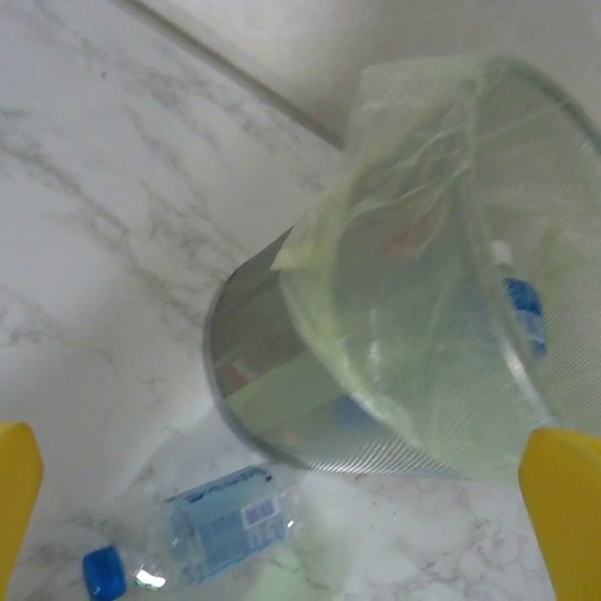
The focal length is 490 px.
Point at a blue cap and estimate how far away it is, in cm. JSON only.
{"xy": [103, 566], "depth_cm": 30.4}
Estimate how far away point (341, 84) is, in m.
0.59
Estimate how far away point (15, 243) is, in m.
0.37
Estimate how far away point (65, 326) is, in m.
0.37
